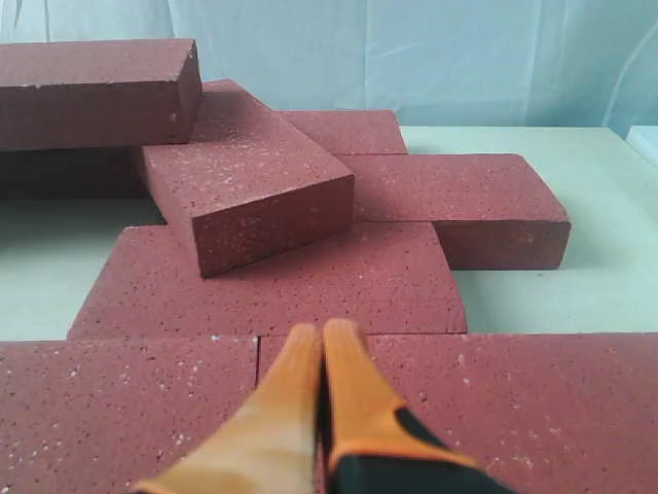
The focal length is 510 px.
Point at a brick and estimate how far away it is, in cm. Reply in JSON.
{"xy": [380, 273], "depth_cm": 34.2}
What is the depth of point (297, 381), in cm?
8.8
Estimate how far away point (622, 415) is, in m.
0.252
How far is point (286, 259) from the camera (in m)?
0.353
